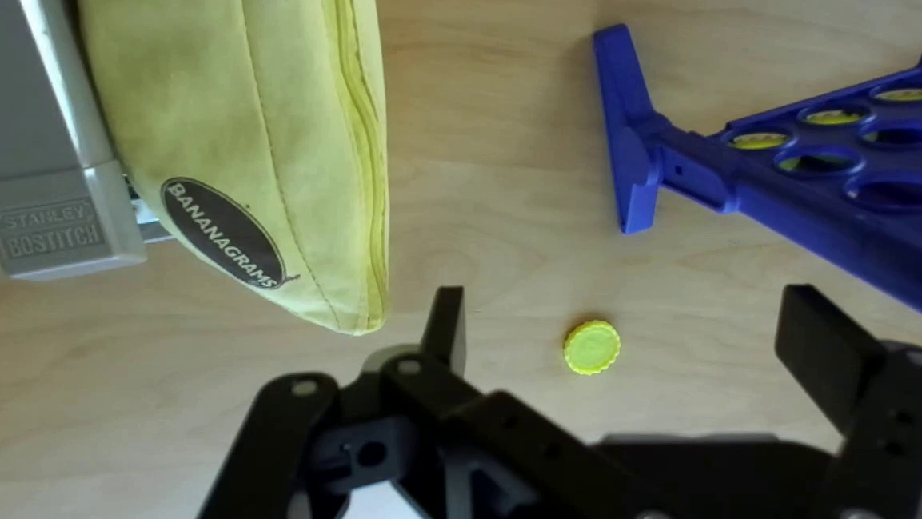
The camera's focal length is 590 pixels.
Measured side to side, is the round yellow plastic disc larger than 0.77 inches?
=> yes
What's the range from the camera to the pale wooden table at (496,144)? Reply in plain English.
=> I'd estimate 10.4 inches.
